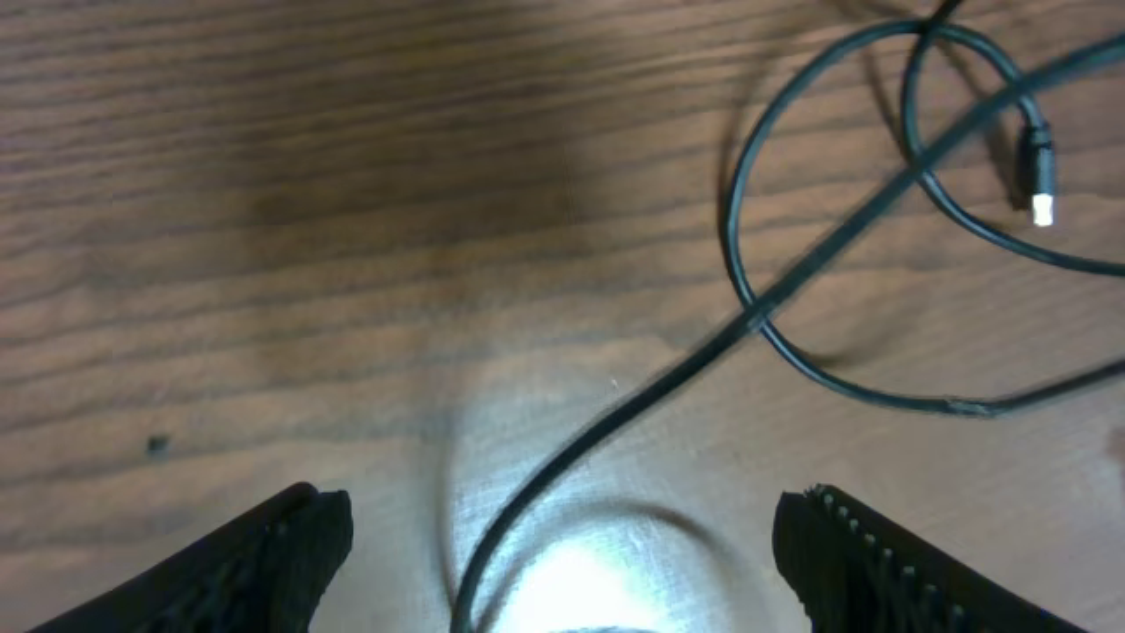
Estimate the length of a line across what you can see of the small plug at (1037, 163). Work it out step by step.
Physical span ~ 3.5 cm
Edge pixels: (1037, 125), (1037, 225)
Span in the image = 225 - 125 = 100 px
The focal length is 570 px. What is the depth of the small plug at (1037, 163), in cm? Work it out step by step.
Depth = focal length * physical span / span in the image = 570 * 3.5 / 100 = 19.9 cm
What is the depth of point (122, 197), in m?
0.150
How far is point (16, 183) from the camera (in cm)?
14.5
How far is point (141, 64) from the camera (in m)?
0.150
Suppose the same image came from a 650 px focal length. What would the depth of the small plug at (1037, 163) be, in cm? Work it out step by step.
Depth = focal length * physical span / span in the image = 650 * 3.5 / 100 = 22.8 cm
